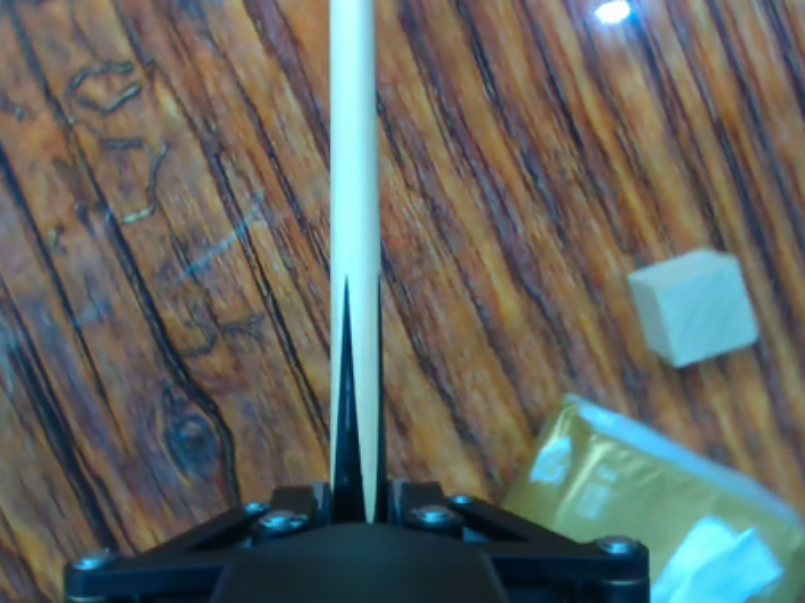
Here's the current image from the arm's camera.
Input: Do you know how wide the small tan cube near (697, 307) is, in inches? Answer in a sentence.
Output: To fit around the small tan cube near (697, 307), the fingers should spread 1.6 inches.
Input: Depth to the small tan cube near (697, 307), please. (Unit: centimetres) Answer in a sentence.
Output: From the viewpoint of this photo, the small tan cube near (697, 307) is 28.1 centimetres away.
